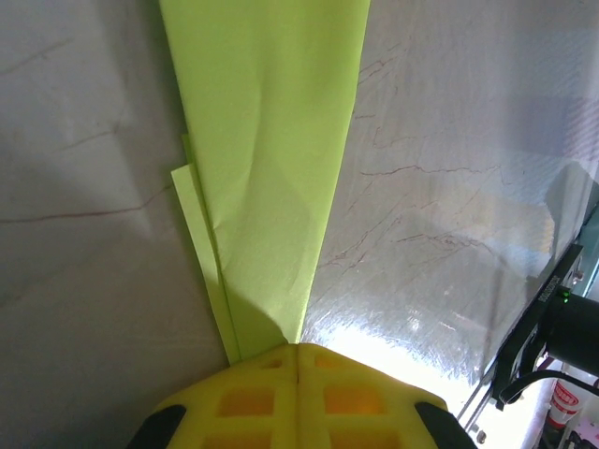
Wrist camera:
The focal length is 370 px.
(1) Report the depth value at pixel <94, 14>.
[1] 65 millimetres
[2] 33 millimetres
[3] 47 millimetres
[4] 24 millimetres
Solution: [3]
(2) Give me the depth of pixel <494, 224>.
[1] 64 millimetres
[2] 109 millimetres
[3] 185 millimetres
[4] 38 millimetres
Solution: [3]
(3) how much deeper in the frame is pixel <536, 236> than pixel <271, 108>
[1] 330 millimetres
[2] 192 millimetres
[3] 566 millimetres
Solution: [2]
(4) Checking: how far is pixel <559, 114> from my camera right now?
[1] 214 millimetres
[2] 98 millimetres
[3] 464 millimetres
[4] 1006 millimetres
Solution: [1]
(5) How far off is pixel <269, 150> from whoever took this picture?
[1] 70 millimetres
[2] 49 millimetres
[3] 99 millimetres
[4] 34 millimetres
Solution: [1]
